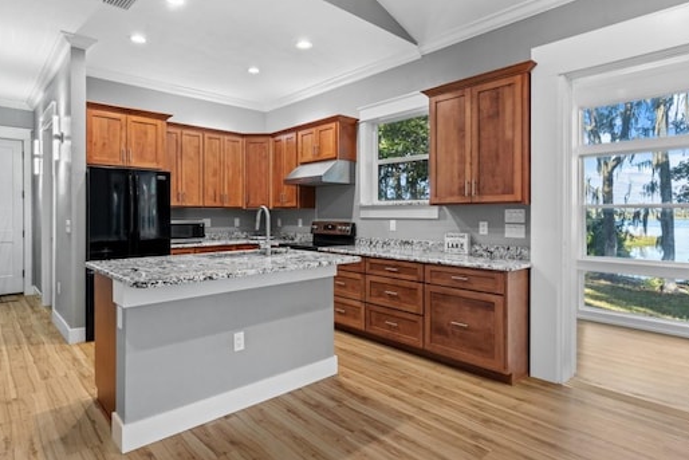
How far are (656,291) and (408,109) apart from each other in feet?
11.4

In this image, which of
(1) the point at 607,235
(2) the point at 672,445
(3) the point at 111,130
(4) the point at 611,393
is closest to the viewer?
(2) the point at 672,445

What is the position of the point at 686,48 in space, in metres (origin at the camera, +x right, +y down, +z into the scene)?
(2.14, -1.15, 2.78)

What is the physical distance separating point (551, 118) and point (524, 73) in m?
0.42

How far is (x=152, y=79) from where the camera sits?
5082mm

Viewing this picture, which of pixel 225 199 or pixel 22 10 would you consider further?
pixel 225 199

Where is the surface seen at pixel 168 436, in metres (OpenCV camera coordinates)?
(-1.01, 1.17, 2.37)

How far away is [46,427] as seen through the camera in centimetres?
241

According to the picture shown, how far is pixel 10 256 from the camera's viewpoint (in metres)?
5.90

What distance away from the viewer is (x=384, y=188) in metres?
5.00

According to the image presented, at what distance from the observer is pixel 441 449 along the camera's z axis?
7.77ft

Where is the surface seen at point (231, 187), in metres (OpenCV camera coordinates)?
(-1.60, -0.61, 5.77)

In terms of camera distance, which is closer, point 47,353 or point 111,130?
point 47,353

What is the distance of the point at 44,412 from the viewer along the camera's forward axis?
2583 mm

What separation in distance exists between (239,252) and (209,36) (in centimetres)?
212

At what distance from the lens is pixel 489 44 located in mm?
3727

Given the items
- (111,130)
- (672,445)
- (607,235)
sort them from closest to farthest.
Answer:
(672,445)
(111,130)
(607,235)

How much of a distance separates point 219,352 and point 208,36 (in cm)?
293

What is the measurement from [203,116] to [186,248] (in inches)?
79.0

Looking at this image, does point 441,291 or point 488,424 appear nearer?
point 488,424

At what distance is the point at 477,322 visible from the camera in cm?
339

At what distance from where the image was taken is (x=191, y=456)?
220 cm

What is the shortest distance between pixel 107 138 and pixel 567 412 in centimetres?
478
